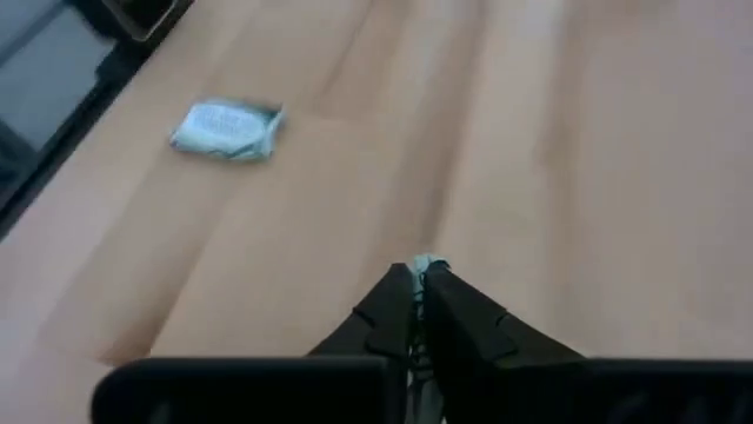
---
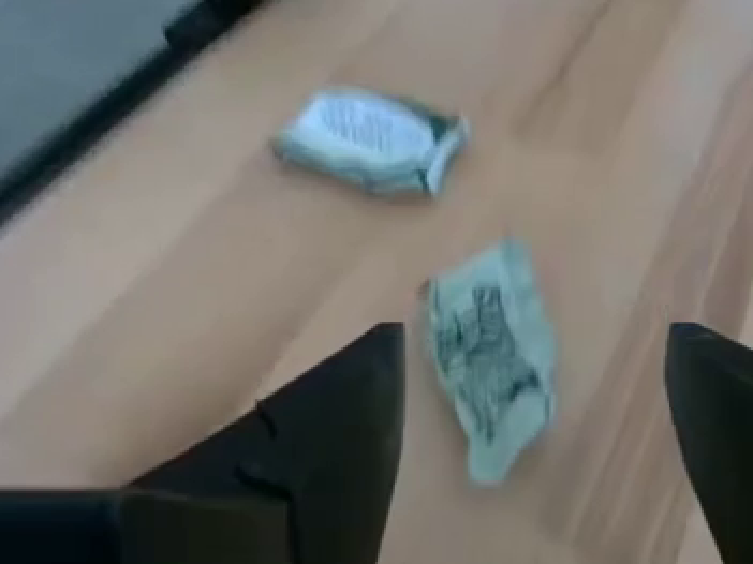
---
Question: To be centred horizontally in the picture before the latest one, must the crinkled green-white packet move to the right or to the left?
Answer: right

